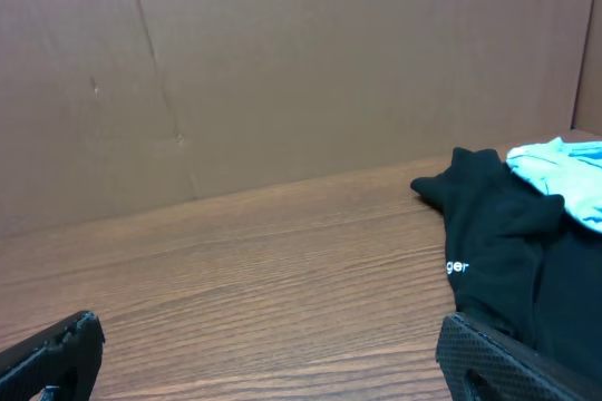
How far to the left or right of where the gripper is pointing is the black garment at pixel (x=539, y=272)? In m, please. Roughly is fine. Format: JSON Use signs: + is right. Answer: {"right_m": 0.24}
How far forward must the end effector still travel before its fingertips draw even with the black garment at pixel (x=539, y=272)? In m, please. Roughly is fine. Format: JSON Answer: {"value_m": 0.19}
